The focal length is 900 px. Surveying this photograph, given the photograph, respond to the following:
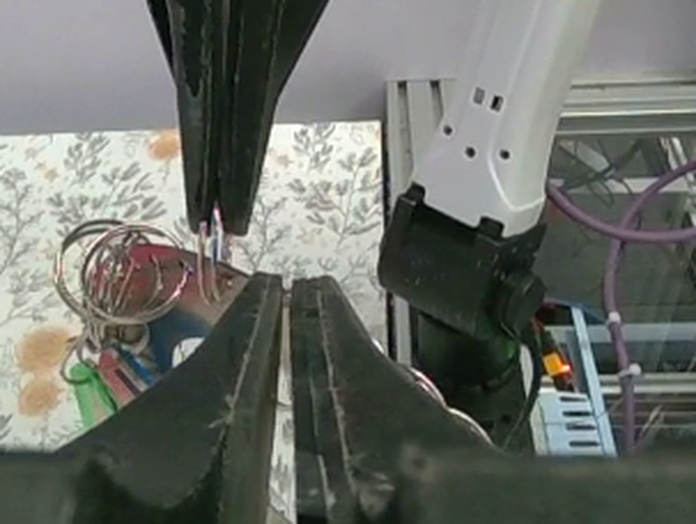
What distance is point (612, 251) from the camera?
660mm

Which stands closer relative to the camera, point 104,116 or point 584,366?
point 584,366

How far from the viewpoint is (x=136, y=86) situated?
2.682 ft

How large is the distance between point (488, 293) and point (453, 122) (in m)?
0.092

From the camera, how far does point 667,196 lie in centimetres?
71.8

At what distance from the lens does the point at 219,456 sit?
76mm

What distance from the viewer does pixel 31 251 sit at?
0.697 metres

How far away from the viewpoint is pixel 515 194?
0.470 meters

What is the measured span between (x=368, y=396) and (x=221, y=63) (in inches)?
3.06

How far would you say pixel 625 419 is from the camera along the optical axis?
1.900 ft

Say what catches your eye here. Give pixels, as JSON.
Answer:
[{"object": "keyring", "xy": [125, 272]}]

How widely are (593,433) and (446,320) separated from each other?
13.6 centimetres

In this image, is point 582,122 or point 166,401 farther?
point 582,122

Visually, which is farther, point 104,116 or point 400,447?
point 104,116

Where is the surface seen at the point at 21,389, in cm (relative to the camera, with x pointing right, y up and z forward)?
(-22.3, -8.7, 60.7)

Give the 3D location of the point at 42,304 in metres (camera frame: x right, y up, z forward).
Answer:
(-0.228, -0.031, 0.658)

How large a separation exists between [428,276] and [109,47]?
43.8cm

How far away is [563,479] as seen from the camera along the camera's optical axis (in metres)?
0.034
